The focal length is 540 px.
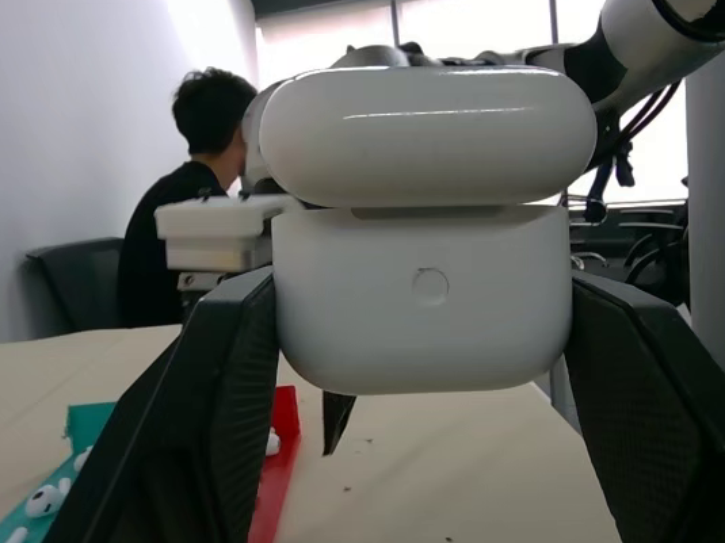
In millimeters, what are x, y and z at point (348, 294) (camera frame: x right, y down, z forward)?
(-2, 4, 87)

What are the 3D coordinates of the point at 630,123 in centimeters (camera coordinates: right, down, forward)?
(18.9, -10.5, 36.6)

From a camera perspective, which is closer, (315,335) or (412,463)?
(315,335)

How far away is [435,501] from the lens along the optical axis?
28.2 centimetres

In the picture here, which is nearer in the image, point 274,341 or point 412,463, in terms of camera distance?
point 274,341

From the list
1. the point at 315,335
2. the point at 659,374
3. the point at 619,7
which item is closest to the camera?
the point at 659,374

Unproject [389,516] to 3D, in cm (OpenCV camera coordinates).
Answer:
(1.4, 12.5, 27.4)

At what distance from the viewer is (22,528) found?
26.5 cm

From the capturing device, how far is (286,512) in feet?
0.936

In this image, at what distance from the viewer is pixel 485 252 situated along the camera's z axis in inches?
3.36

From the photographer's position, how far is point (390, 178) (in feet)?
0.260

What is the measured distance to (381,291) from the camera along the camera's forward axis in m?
0.086

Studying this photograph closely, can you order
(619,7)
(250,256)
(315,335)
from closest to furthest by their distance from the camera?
(315,335), (250,256), (619,7)

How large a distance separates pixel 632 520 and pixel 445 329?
3.7 cm

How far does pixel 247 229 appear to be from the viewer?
0.665 ft

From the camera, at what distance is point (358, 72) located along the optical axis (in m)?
0.080

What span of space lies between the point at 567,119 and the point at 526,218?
17 millimetres

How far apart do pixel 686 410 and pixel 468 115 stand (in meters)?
0.047

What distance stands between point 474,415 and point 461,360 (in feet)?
1.021

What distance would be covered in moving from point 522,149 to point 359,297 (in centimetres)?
3.4

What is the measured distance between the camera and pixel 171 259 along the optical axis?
22.0 centimetres

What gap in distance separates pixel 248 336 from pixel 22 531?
0.863 ft
